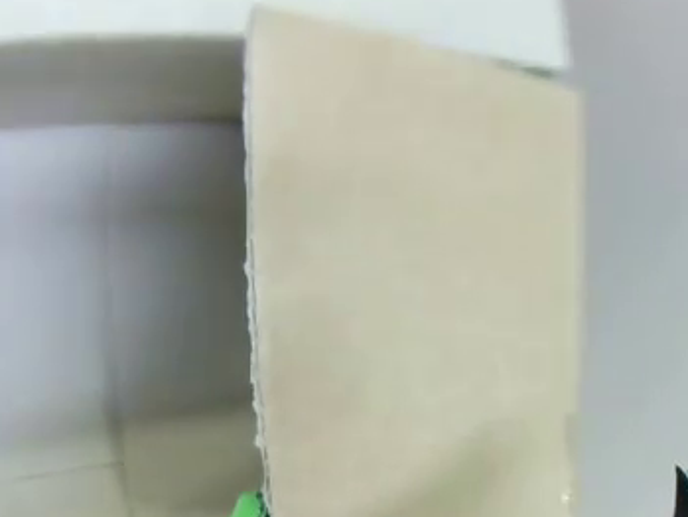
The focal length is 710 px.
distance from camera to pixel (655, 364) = 369 mm.
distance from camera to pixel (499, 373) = 194 mm.
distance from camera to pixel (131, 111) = 233 mm.
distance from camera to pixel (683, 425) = 382 mm.
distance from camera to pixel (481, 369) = 190 mm.
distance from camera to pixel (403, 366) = 175 mm.
